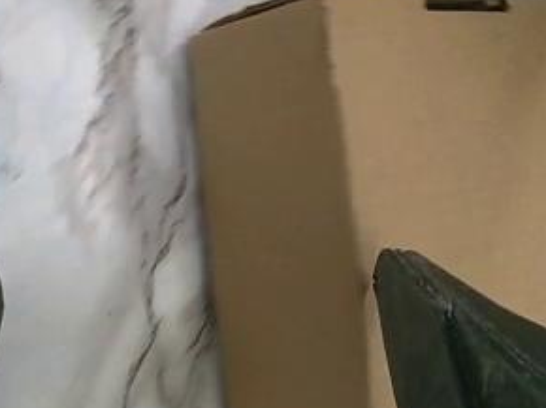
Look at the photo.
Q: Straight-line distance, the point at (398, 339) to the point at (537, 363)? Report lengths in m. Reply in plain English.
A: approx 0.051 metres
Q: I'd like to know how much farther the point at (213, 237) is than the point at (311, 23) from where the camera is. Report lengths in m. Reply in plain English.
A: 0.034 metres.
Q: Report the depth value at the point at (243, 258). Report lengths in m. Reply in plain English.
A: Roughly 0.184 metres.
Q: In terms of distance to the camera, which is greater: the point at (132, 376) or the point at (398, 339)? Reply in plain English.
A: Probably the point at (132, 376).
Q: How far into the scene is the point at (537, 363), counting from the camera? Report lengths in m. Reply in plain English.
A: It's 0.090 metres away.
Q: What is the depth value of the point at (48, 168)? Report lengths in m. Reply in plain English.
A: 0.173 metres.
